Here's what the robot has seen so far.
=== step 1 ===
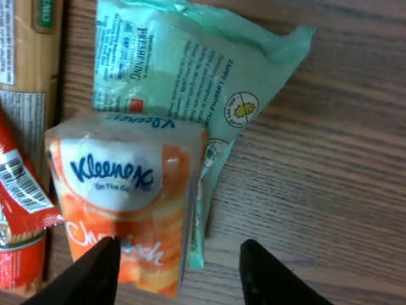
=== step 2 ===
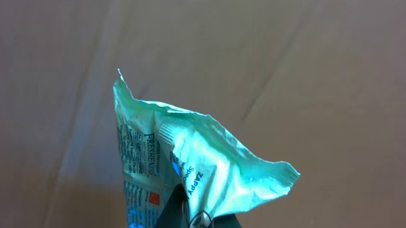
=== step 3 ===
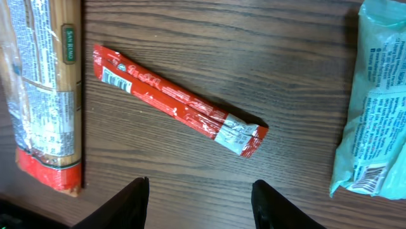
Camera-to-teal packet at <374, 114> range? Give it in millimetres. 110
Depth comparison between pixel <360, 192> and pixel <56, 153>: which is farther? pixel <56, 153>
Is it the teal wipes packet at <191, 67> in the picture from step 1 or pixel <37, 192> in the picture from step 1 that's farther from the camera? pixel <37, 192> in the picture from step 1
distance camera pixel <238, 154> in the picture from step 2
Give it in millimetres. 82
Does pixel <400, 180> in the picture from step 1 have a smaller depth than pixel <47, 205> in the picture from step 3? yes
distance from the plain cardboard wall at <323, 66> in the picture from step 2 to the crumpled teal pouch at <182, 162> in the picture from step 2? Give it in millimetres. 207
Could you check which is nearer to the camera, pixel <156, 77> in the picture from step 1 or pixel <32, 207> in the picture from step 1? pixel <156, 77> in the picture from step 1
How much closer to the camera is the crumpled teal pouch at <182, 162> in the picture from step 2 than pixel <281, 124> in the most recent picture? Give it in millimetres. 81
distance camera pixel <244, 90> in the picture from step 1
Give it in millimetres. 95
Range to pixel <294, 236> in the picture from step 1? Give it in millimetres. 148
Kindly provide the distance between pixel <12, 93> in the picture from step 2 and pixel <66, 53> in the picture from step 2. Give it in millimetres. 54
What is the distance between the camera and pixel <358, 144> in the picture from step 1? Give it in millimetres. 124
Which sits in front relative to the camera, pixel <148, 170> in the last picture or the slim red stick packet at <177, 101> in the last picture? slim red stick packet at <177, 101> in the last picture
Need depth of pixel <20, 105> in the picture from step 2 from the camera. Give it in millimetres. 186
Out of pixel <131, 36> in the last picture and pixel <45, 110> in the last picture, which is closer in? pixel <131, 36> in the last picture
